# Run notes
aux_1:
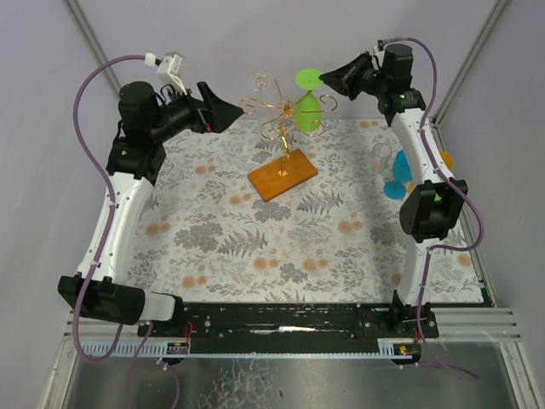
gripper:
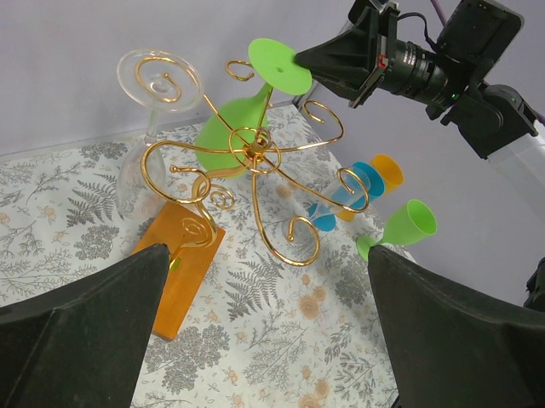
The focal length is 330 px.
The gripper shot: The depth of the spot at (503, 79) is 656 millimetres.
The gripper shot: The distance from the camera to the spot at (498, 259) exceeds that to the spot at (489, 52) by 434 millimetres.
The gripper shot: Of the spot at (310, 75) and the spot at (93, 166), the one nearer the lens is the spot at (310, 75).
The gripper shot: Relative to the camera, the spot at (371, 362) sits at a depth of 642 millimetres.
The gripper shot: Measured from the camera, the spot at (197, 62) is 621 millimetres away.
